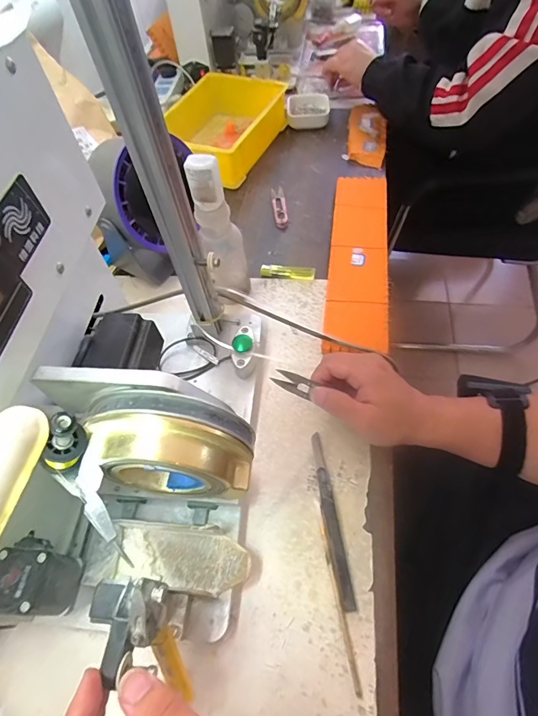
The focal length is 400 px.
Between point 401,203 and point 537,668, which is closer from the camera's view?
point 537,668

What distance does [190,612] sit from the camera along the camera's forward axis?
341 millimetres

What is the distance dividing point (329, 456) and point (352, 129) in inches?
24.15

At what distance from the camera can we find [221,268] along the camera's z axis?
0.504 m

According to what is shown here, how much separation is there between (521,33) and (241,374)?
61.3 centimetres

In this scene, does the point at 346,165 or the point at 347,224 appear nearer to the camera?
the point at 347,224

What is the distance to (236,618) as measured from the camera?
360 millimetres

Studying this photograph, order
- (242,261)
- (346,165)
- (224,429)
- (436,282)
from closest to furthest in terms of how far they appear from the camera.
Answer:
(224,429) < (242,261) < (346,165) < (436,282)

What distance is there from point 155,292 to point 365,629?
18.57 inches

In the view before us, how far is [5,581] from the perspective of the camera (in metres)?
0.289

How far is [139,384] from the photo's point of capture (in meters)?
0.254

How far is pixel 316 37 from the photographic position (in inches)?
35.77

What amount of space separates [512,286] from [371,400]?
1.210 metres

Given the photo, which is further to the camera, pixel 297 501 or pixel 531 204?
pixel 531 204

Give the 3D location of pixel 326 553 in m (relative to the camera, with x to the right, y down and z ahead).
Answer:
(0.055, 0.187, 0.380)

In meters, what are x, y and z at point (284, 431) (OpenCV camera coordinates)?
(0.018, 0.083, 0.453)

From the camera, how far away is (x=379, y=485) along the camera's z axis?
0.413 m

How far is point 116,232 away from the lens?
1.644 ft

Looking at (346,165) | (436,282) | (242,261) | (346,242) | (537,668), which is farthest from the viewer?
(436,282)

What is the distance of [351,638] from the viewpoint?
0.345 m

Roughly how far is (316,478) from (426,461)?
14.3 cm

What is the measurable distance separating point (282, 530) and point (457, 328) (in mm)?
1118

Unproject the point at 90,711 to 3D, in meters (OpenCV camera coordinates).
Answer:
(-0.098, 0.195, 0.219)
